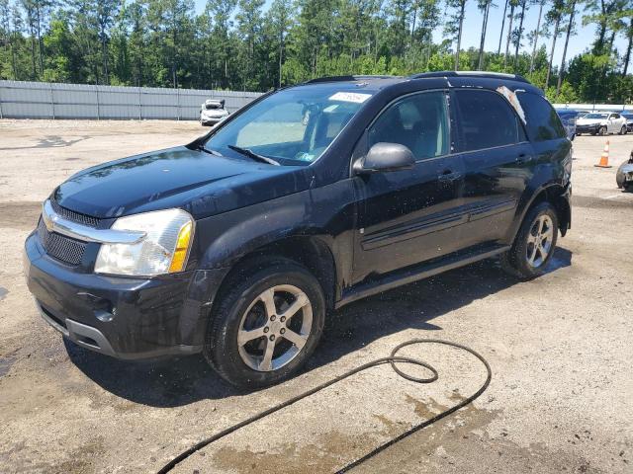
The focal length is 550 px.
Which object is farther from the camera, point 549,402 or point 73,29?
point 73,29

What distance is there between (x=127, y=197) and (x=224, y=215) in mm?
547

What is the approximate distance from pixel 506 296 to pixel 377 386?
2.13 m

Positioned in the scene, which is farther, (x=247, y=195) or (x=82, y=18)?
(x=82, y=18)

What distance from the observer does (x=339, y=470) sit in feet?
8.51

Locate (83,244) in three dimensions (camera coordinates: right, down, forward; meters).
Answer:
(-1.23, 0.04, 2.89)

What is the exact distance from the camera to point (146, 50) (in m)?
79.6

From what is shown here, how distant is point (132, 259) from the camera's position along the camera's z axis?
277 cm

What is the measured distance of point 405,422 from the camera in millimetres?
2994

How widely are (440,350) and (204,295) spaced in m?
1.85

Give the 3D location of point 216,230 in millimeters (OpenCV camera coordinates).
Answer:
(-530, -34, 2895)

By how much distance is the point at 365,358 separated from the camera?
3711mm

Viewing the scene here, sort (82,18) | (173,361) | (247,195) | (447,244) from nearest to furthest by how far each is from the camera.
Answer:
(247,195), (173,361), (447,244), (82,18)

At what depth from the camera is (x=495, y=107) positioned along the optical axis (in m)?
4.70

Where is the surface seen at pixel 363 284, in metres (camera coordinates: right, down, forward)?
(0.32, 0.33, 3.77)

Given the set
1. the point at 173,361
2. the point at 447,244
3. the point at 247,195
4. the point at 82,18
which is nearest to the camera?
the point at 247,195

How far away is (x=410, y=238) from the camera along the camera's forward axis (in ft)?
12.9

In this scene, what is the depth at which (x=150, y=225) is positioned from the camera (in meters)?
2.81

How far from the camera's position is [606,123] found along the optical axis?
32.3 metres

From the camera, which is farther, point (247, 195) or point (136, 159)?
point (136, 159)

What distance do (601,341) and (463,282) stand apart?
145 cm

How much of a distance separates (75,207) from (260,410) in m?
1.53

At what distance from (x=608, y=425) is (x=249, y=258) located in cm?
220
